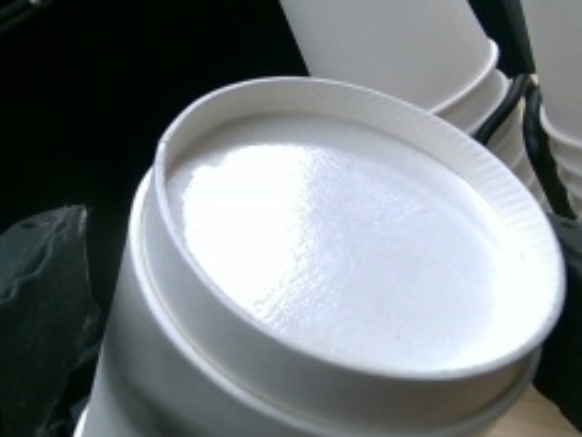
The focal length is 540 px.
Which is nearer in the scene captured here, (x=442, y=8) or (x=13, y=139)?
(x=442, y=8)

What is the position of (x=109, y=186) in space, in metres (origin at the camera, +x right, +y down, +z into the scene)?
(-0.433, -0.077, 1.243)

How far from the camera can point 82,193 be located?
47.23 inches

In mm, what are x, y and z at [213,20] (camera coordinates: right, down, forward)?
(-211, -531, 1417)

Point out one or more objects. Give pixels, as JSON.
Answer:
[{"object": "cup", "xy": [344, 270]}]

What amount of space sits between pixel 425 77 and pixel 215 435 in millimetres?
199

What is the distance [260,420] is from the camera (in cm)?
6.5

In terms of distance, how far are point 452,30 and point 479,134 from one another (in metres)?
0.046

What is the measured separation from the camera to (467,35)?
24.0cm

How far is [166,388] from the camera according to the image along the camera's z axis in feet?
0.229

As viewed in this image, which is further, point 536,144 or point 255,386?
point 536,144

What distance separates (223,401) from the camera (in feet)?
0.215

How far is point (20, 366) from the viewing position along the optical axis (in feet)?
0.232

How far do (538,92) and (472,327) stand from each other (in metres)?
0.192

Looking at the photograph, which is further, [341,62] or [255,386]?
[341,62]

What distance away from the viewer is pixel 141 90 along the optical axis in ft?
4.231

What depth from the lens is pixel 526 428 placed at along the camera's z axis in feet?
0.861

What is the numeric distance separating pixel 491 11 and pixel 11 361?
63.42 inches
